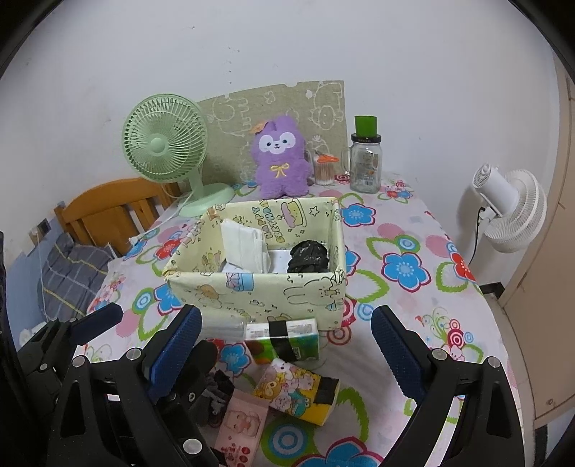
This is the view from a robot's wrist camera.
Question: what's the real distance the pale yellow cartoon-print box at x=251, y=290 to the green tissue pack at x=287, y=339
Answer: ~0.059 meters

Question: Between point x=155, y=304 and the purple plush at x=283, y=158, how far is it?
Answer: ~0.417 meters

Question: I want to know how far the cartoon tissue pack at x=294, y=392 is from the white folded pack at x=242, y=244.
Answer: ~0.203 meters

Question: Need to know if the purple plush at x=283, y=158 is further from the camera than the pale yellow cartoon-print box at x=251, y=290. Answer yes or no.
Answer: yes

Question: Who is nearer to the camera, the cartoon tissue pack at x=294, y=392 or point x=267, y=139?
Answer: the cartoon tissue pack at x=294, y=392

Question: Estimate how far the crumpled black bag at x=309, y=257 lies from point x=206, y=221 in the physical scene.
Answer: ~0.161 meters

